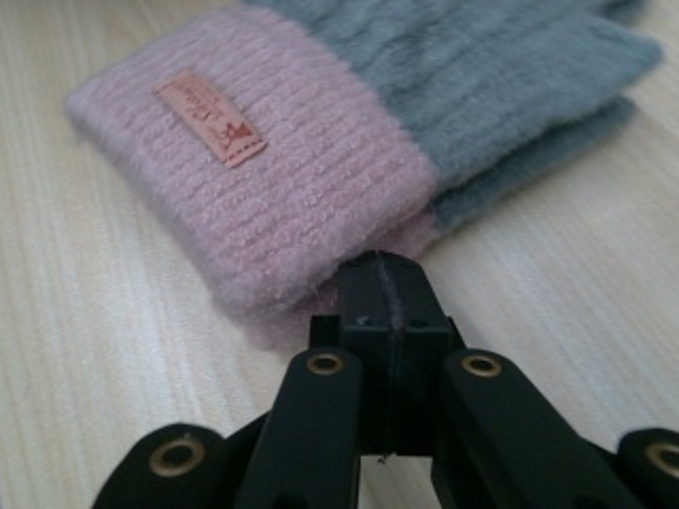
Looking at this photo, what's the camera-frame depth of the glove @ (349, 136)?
108 millimetres

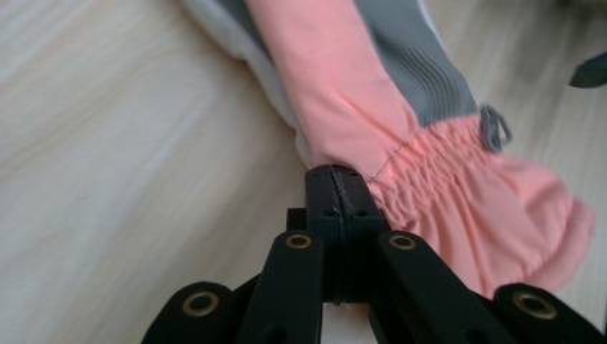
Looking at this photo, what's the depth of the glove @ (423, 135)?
130 millimetres

